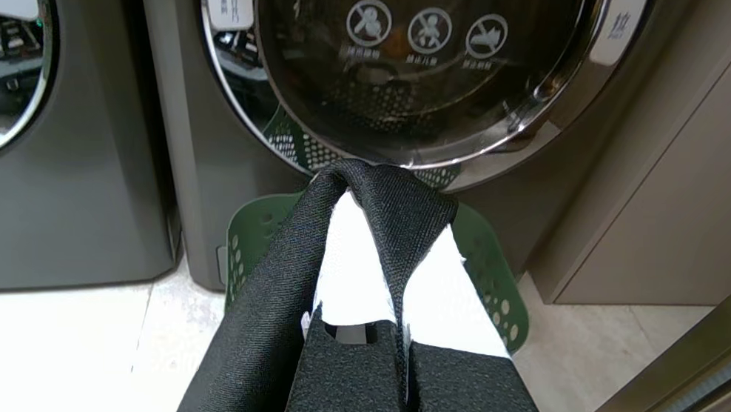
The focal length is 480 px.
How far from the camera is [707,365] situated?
54.2cm

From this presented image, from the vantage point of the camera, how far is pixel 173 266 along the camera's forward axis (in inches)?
36.32

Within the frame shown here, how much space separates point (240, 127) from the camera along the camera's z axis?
653mm

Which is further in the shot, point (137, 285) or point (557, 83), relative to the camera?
point (137, 285)

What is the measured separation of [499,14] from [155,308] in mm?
752

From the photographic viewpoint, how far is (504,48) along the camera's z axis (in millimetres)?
624

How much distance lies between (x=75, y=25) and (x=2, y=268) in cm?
49.0

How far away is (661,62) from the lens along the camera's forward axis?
27.78 inches

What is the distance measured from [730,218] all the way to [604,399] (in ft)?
1.30

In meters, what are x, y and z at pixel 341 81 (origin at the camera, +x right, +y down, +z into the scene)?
(-0.032, -0.159, 0.623)

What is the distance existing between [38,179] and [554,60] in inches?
29.41

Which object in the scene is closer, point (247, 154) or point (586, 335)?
point (247, 154)

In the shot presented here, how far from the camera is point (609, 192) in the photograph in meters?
0.84

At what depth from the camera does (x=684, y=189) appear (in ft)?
2.70

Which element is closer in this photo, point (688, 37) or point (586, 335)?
point (688, 37)

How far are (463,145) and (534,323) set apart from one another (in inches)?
19.24

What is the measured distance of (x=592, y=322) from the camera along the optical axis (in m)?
1.02

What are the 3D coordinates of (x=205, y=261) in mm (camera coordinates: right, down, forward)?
(-288, 100, 853)

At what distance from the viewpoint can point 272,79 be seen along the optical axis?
1.957 ft

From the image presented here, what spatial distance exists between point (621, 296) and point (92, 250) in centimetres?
104.0

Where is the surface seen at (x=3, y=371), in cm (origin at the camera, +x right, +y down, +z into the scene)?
(-59.2, 27.0, 75.3)
